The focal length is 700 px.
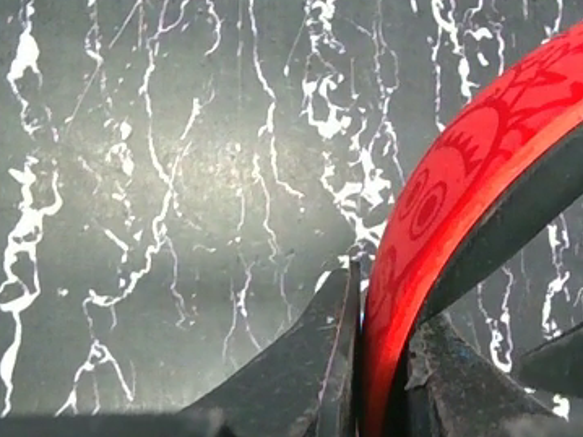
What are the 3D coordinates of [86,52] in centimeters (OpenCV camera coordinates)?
(-12.0, -9.9, 43.8)

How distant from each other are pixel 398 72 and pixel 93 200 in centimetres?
22.7

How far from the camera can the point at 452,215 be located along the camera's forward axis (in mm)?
95

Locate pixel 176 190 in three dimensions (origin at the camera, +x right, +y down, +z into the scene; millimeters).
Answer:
(-69, -17, 450)

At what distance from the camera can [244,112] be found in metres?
0.466

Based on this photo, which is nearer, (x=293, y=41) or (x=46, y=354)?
(x=46, y=354)

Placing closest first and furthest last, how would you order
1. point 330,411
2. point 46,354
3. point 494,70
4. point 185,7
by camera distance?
point 330,411 → point 46,354 → point 185,7 → point 494,70

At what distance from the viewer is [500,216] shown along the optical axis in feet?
0.331

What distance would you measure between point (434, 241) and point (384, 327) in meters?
0.015

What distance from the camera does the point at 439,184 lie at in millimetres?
103

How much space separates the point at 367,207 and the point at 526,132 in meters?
0.400

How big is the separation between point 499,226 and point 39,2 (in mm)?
394

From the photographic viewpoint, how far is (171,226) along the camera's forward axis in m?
0.448

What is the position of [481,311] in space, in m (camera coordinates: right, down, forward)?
(0.144, 0.070, 0.517)

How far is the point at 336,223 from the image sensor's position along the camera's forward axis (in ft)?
1.586

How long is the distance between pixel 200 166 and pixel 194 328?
101 millimetres

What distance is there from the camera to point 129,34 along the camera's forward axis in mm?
446

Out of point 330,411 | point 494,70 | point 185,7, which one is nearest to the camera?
point 330,411

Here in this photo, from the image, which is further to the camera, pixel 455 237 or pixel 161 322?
pixel 161 322

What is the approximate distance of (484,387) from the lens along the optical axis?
8.5 cm

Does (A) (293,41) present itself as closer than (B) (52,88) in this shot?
No

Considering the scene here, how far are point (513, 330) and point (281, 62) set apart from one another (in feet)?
0.872

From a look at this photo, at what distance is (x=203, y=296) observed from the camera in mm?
452
